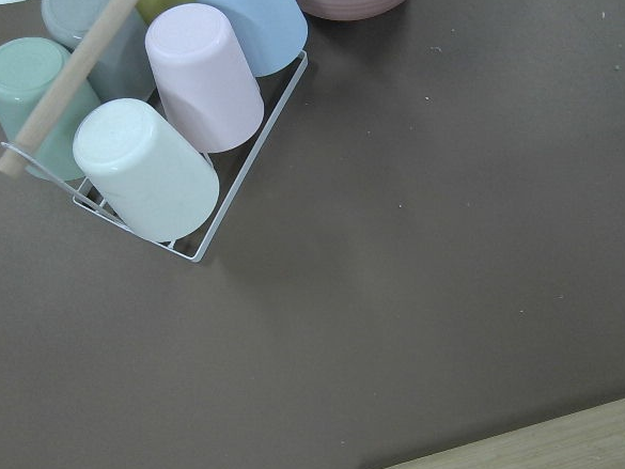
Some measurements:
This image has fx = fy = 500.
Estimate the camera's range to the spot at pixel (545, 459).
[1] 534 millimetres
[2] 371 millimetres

[2]

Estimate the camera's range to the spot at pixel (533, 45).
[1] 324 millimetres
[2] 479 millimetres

[2]

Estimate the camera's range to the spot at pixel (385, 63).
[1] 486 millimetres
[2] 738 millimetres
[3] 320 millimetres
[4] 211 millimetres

[1]

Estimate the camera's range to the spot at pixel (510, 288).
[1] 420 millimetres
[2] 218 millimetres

[1]

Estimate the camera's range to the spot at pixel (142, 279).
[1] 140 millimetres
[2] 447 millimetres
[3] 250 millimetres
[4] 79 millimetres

[2]

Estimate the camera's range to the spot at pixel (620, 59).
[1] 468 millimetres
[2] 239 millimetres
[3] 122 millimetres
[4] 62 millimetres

[1]

